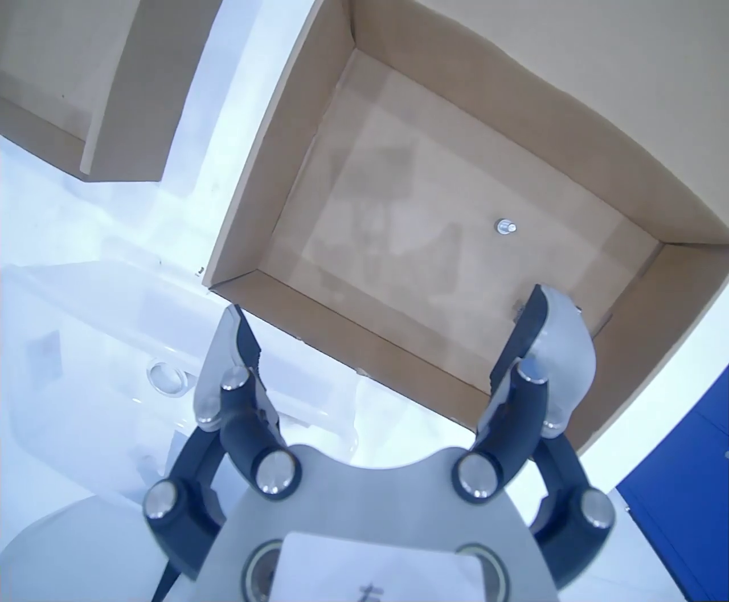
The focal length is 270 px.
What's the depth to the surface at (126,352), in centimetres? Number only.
28.8

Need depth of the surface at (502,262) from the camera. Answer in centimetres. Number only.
23.5

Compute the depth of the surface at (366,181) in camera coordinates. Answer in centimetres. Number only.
22.4

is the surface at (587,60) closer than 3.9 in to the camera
No.

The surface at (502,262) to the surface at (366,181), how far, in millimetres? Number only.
134

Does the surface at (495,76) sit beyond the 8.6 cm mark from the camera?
Yes.

